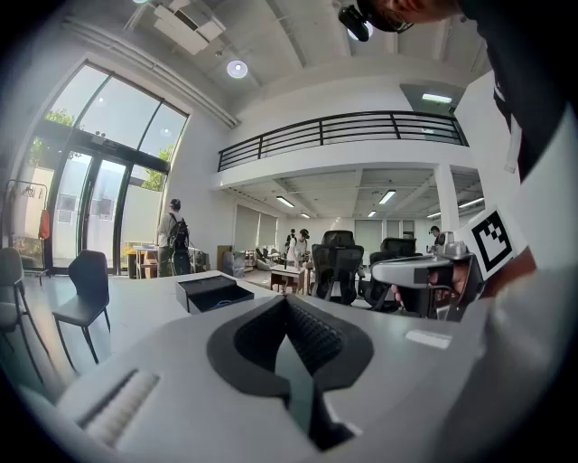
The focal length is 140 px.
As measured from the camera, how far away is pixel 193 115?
2893 mm

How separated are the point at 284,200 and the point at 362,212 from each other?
12.738 ft

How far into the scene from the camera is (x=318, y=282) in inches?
55.15

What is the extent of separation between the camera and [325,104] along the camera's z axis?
8.506 ft

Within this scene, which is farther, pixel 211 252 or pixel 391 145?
pixel 211 252

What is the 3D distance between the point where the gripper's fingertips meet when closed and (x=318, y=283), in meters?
1.445

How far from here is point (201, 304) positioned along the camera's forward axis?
1.608 feet

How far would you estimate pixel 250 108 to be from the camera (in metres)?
3.567

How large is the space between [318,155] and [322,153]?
10.2 cm

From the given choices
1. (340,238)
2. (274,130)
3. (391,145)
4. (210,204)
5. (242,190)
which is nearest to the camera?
(340,238)

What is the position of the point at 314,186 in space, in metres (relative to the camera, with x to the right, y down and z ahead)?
(0.877, -1.245, 3.903)

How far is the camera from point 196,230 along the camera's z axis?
3440 mm

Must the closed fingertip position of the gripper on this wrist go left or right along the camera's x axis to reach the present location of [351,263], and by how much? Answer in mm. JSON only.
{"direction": "right", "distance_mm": 688}

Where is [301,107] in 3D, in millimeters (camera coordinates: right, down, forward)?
(421, -3190, 2870)

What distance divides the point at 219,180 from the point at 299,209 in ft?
11.636

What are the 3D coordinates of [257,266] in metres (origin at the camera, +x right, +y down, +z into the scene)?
(-1.171, 1.619, 5.662)

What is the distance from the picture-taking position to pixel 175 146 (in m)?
2.801

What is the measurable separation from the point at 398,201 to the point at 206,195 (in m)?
6.658

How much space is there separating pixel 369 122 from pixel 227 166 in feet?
13.073

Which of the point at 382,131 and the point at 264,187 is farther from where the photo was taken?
the point at 264,187

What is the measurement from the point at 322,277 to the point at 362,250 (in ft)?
1.638

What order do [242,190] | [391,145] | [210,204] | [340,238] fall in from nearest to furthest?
[340,238] < [391,145] < [210,204] < [242,190]

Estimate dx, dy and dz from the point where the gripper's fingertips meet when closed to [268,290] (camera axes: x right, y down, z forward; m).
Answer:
(-0.108, 0.323, 0.670)

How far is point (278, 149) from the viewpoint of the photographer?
309.1 centimetres

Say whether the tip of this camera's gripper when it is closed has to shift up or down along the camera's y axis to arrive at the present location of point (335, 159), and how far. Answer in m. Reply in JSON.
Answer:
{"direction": "up", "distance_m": 1.324}

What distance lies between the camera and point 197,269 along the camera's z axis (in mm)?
3111

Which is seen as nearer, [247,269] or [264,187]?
[264,187]
